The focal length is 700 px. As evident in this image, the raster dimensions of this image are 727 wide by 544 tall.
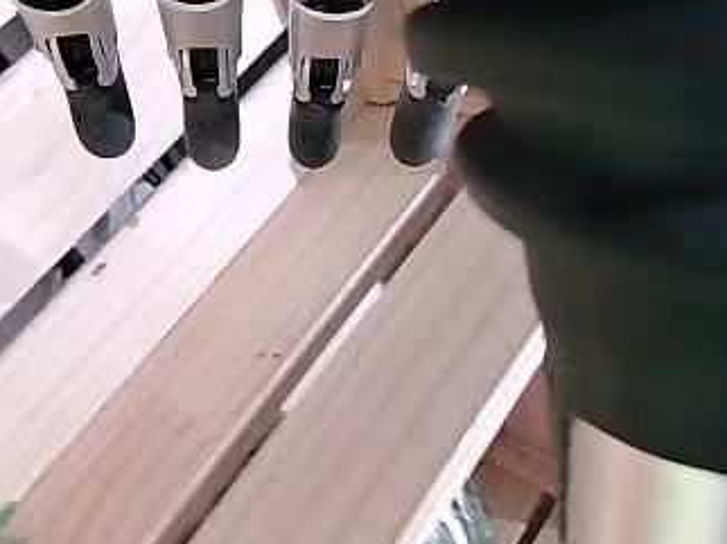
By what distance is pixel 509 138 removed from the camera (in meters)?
0.066

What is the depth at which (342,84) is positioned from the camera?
6.60 inches

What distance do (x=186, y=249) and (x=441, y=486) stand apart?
14.8 cm

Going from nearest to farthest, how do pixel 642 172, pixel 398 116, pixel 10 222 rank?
1. pixel 642 172
2. pixel 398 116
3. pixel 10 222

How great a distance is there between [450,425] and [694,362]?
22.4 cm

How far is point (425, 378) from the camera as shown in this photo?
30.0 centimetres

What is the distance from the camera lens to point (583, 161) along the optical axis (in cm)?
6.1

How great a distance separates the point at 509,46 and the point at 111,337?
0.268 meters

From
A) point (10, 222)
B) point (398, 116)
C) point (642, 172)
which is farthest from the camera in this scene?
point (10, 222)

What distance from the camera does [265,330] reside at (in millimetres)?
315

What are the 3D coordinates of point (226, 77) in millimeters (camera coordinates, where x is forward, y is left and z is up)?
(161, 31, 44)

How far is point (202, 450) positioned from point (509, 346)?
134 mm

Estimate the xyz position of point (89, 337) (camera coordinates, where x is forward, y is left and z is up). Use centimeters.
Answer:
(28.6, 11.6, -2.8)

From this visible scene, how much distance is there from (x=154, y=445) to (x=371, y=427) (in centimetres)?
9.2

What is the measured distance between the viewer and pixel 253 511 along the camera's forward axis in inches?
10.76

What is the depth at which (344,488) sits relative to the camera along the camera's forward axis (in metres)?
0.274

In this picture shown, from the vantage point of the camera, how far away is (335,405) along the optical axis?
0.298 metres

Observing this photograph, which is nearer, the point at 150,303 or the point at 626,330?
the point at 626,330

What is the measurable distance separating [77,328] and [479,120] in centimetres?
24.9

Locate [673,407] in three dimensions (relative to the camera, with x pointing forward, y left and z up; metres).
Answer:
(0.069, -0.028, -0.013)

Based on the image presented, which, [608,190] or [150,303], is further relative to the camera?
[150,303]

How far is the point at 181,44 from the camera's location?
148 millimetres
